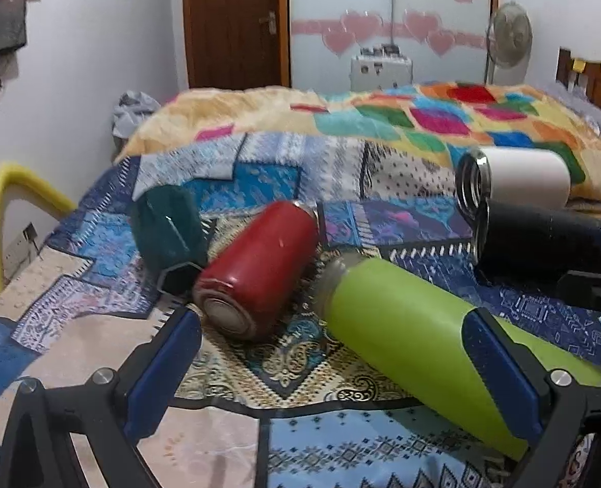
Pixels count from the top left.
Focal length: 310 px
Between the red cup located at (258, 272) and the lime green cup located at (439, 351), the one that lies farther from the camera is the red cup.
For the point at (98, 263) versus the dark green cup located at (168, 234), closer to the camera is the dark green cup located at (168, 234).
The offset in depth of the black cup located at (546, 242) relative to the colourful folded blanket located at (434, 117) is -52cm.
